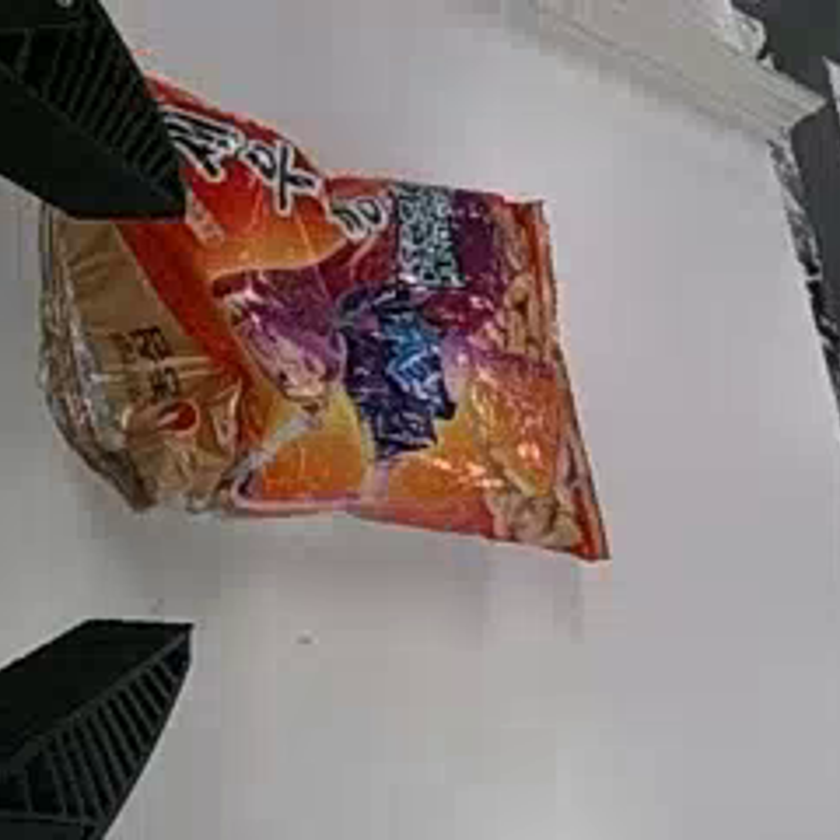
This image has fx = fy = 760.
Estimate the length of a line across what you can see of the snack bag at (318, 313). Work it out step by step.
Real size ≈ 19.2 cm
Opposite edges: (46, 282), (557, 342)
Size in the image = √((557 − 46)² + (342 − 282)²) = 515 px
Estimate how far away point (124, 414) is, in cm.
22.4
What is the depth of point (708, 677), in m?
0.378
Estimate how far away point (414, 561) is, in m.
0.309
